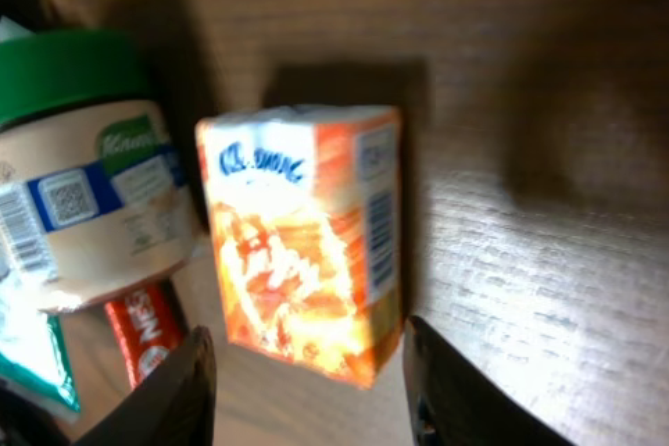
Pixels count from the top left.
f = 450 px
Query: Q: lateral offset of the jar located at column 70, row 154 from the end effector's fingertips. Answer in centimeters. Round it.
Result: left by 7cm
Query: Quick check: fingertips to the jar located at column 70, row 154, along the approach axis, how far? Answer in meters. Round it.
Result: approx. 0.05m
